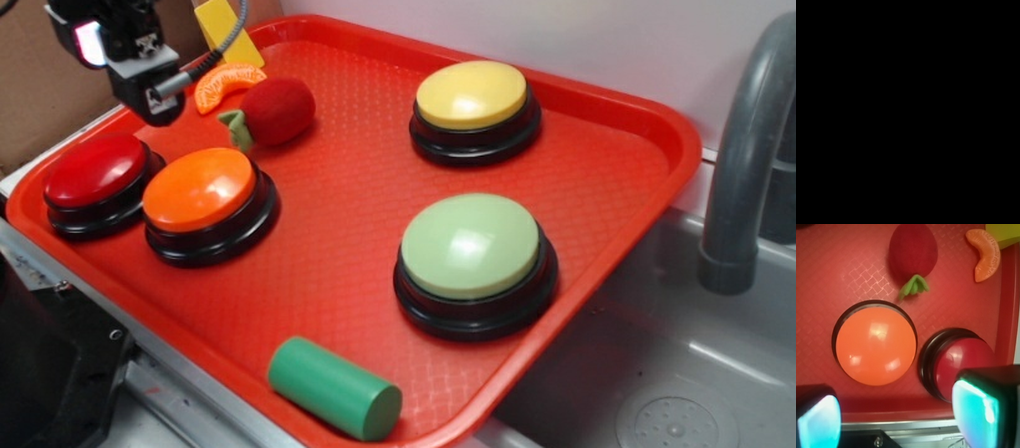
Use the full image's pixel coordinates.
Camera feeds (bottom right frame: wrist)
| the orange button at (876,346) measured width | 2.8 inches. |
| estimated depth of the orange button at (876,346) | 5.3 inches. |
